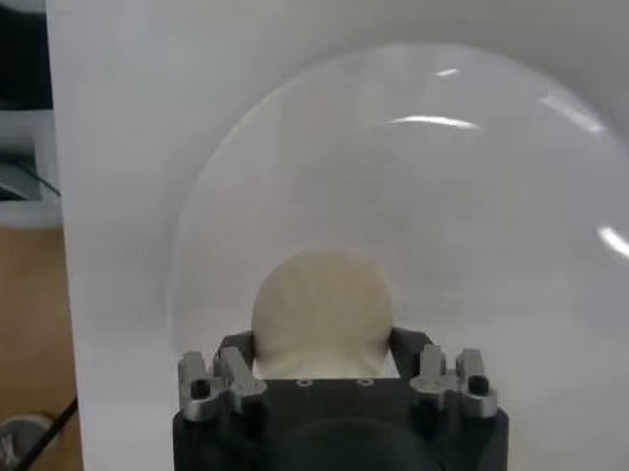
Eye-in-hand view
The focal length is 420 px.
Prompt: Guess how far the white plate at column 495, row 231 is from the lens.
Response: 27.6cm.

Prompt: Determine whether the spot at column 543, row 229 is positioned farther from the camera than the spot at column 345, row 444. True or false?
Response: True.

Prompt: Is the spot at column 69, row 359 nearer to the camera than the spot at column 554, row 280, or the other way round?
Response: The spot at column 554, row 280.

